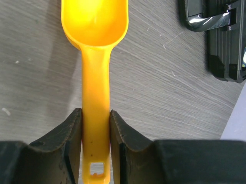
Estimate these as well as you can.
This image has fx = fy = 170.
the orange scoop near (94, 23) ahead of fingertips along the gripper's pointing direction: 6.9 cm
